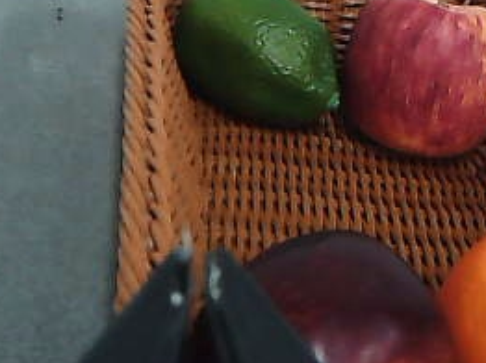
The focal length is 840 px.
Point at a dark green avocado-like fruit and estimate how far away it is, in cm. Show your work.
Location: (256, 50)
Endpoints: (181, 8), (338, 106)
Apparent size = √((338 − 181)² + (106 − 8)²) = 185 px
Actual size ≈ 8.3 cm
Depth = focal length × actual size / apparent size = 840 × 8.3 / 185 = 37.7 cm
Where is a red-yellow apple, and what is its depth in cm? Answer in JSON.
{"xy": [431, 71], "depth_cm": 34.3}
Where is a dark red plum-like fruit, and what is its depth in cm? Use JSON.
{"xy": [360, 319], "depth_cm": 20.8}
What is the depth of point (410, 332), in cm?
21.2
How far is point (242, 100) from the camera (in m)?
0.37
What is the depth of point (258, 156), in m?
0.36
